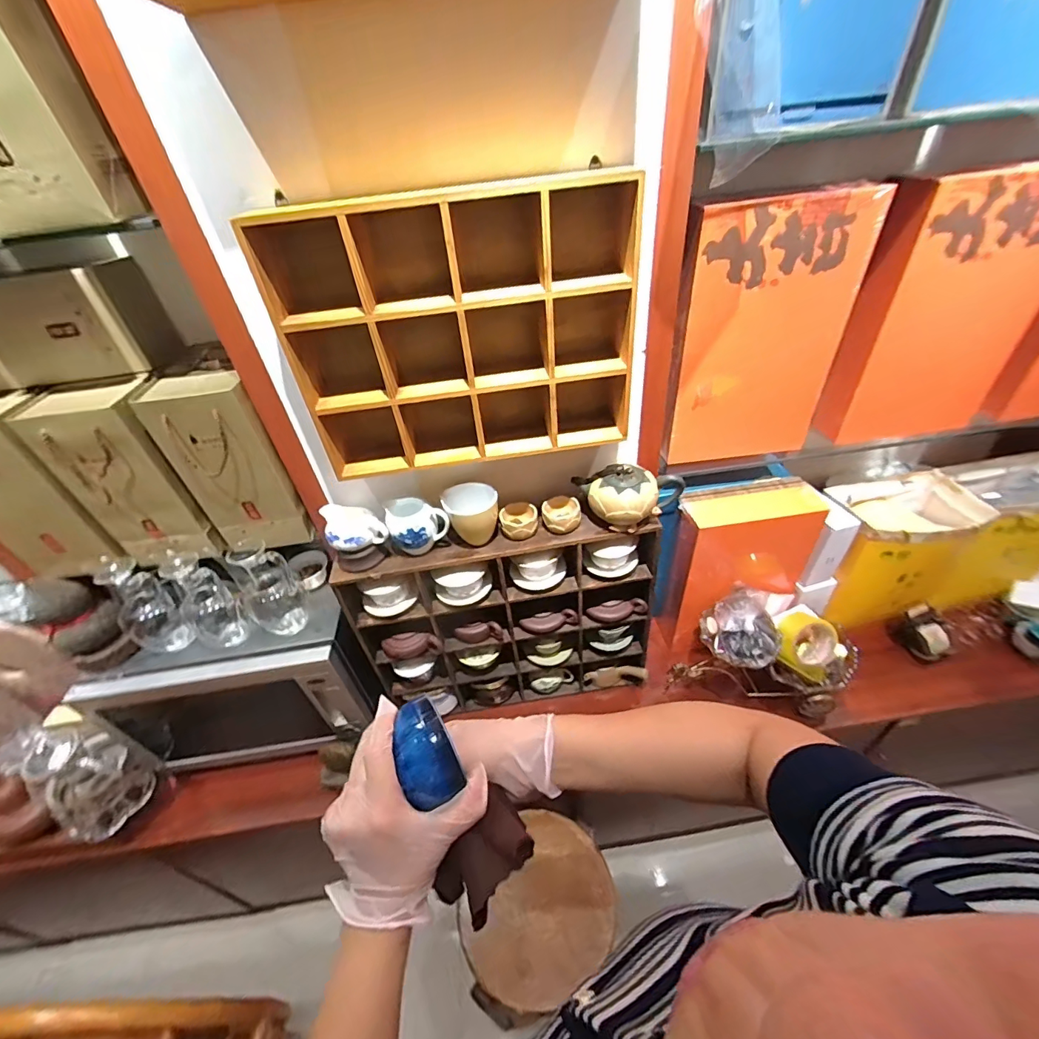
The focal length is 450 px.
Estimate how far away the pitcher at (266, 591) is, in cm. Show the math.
Edges: (251, 548), (291, 636)
Actual size ≈ 15.6 cm
Size in the image = √((291 - 251)² + (636 - 548)²) = 97 px
Depth = focal length · actual size / size in the image = 450 · 15.6 / 97 = 72.4 cm
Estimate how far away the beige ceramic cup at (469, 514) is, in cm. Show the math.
Edges: (471, 482), (472, 547)
Actual size ≈ 9.9 cm
Size in the image = √((472 - 471)² + (547 - 482)²) = 65 px
Depth = focal length · actual size / size in the image = 450 · 9.9 / 65 = 68.5 cm
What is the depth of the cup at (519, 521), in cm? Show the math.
Edges: (498, 521), (539, 521)
Actual size ≈ 6.3 cm
Size in the image = 539 - 498 = 41 px
Depth = focal length · actual size / size in the image = 450 · 6.3 / 41 = 69.1 cm
